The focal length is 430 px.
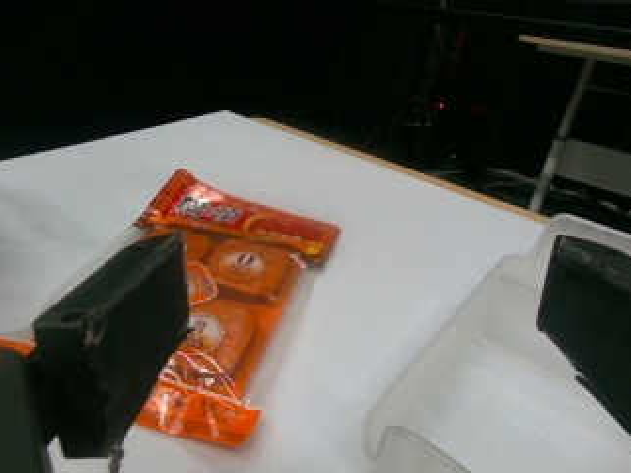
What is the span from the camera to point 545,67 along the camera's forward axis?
1752 millimetres

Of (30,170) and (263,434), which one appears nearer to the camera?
(263,434)

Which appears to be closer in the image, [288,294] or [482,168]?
[288,294]

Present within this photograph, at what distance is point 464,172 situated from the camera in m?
2.123

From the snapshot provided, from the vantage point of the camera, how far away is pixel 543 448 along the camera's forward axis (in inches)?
9.75

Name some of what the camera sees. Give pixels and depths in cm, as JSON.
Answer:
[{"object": "tray", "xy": [484, 393], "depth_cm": 27.8}, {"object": "bag", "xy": [219, 286], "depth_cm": 32.0}]

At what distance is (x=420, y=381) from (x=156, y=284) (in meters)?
0.200

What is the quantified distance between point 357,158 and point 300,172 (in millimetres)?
101

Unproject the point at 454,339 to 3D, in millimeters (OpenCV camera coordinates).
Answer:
(90, 67, 275)

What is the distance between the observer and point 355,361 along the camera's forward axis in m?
0.297

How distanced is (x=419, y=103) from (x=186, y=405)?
179.0 cm

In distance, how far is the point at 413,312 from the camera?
345 millimetres

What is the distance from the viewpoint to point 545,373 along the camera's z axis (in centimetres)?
29.5

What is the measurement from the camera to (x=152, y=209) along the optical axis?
41.9 centimetres

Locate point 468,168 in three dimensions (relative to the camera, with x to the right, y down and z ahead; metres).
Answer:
(0.758, -0.338, 2.114)

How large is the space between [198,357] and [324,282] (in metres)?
0.136

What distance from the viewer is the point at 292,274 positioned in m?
0.358
